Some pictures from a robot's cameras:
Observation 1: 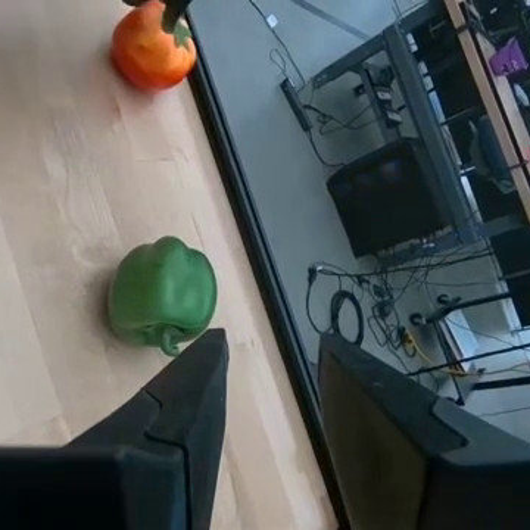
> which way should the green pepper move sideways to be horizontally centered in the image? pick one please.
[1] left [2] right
[2]
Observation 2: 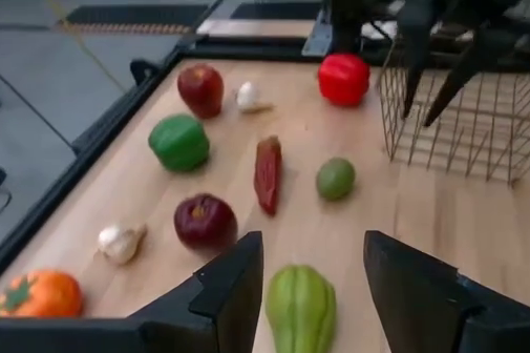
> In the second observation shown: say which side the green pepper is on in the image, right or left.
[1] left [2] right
[1]
